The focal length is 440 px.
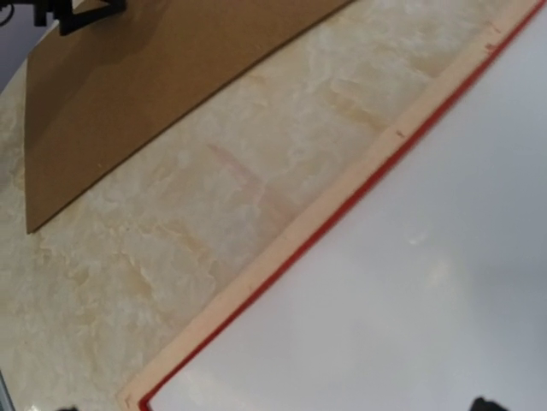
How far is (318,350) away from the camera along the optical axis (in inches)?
9.26

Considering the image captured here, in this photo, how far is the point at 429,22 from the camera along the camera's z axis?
0.897 feet

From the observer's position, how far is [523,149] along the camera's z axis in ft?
0.721

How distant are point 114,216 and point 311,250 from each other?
185mm

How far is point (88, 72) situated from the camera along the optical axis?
0.447 meters

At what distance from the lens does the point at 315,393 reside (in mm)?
228

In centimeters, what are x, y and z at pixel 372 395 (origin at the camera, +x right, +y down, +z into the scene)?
(5.4, 9.9, 21.5)

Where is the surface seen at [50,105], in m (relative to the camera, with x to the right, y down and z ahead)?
(-0.252, -0.115, 0.465)

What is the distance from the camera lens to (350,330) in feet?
0.761

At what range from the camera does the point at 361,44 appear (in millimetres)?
293

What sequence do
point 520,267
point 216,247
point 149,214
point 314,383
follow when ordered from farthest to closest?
point 149,214 > point 216,247 > point 314,383 > point 520,267

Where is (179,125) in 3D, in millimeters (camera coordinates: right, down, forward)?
(-74, -66, 352)

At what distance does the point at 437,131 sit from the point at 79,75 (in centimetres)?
38.8

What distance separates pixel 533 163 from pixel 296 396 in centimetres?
18.3

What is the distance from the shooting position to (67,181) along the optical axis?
0.397 meters

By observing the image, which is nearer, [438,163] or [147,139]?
[438,163]

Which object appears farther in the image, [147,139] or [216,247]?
[147,139]

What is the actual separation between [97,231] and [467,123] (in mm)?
296

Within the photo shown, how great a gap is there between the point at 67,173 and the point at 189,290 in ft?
0.653

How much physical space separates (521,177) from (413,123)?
0.067 m

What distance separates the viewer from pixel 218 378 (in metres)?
0.252

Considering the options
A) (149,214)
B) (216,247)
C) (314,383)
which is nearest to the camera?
(314,383)

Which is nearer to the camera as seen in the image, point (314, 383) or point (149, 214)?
point (314, 383)
